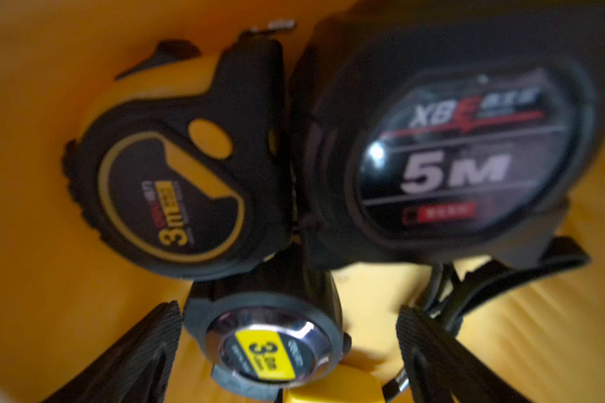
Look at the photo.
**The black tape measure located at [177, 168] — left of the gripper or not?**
yep

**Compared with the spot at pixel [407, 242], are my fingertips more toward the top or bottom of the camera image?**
bottom

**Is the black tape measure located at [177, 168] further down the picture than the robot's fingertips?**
nope

